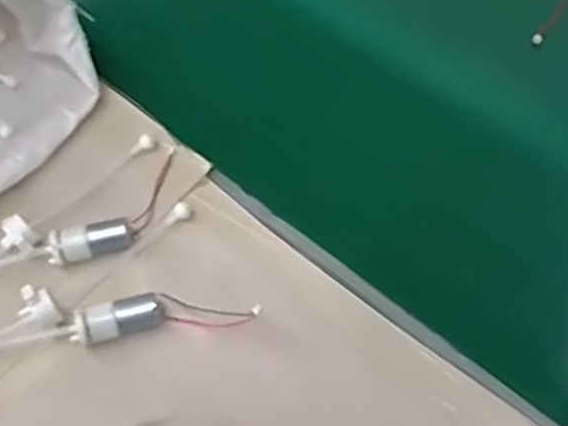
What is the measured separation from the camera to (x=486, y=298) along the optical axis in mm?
670

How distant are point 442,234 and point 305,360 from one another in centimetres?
23.6

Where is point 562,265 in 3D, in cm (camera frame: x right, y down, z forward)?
(24.4, 4.6, 65.6)

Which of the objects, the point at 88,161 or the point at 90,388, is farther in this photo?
the point at 88,161

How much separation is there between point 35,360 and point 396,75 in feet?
1.305

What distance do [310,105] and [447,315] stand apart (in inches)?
9.12

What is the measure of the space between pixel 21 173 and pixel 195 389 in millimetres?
235

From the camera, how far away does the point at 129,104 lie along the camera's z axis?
60.5cm

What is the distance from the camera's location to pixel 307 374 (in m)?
0.488

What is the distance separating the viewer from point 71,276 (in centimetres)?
54.3

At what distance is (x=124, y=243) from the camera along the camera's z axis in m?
0.546

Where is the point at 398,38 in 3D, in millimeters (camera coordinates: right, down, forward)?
(106, -162, 671)

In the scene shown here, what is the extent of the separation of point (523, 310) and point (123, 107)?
1.312 ft

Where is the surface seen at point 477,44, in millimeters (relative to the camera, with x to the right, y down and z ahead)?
(175, -154, 662)

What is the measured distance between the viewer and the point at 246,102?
0.691 meters

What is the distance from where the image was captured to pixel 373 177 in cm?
67.5

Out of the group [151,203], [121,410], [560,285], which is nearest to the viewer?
[121,410]

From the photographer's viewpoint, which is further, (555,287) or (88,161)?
(555,287)

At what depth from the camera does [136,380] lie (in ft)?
1.646

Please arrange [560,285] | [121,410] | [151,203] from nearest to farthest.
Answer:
[121,410]
[151,203]
[560,285]

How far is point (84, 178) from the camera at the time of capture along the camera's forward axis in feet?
1.901

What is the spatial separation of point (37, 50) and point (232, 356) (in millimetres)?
341

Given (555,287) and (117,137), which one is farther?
(555,287)
